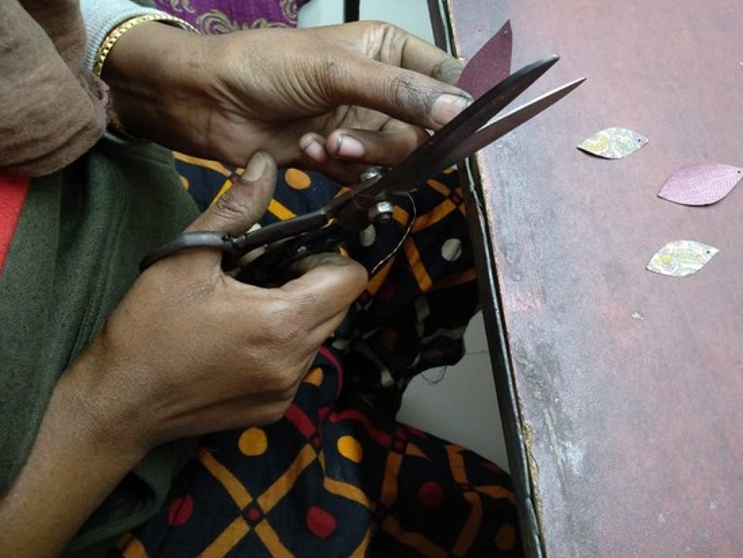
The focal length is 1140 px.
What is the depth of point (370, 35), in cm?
61.8
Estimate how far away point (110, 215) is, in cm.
56.0
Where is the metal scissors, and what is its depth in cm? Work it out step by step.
Location: (376, 185)
Edges: (141, 266), (582, 80)
Apparent span = sqrt((582 - 141)^2 + (266 - 80)^2) = 479 px
Actual span: about 22.5 cm
Distance from the camera = focal length * actual span / apparent span = 1140 * 22.5 / 479 = 53.5 cm
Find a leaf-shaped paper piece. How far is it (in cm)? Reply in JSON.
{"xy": [701, 184], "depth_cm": 57.7}
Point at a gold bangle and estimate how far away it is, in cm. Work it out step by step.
Location: (130, 26)
Edges: (92, 64), (172, 15)
Apparent span = sqrt((172 - 92)^2 + (64 - 15)^2) = 94 px
Actual span: about 5.0 cm
Distance from the camera = focal length * actual span / apparent span = 1140 * 5.0 / 94 = 60.6 cm
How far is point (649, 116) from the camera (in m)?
0.598
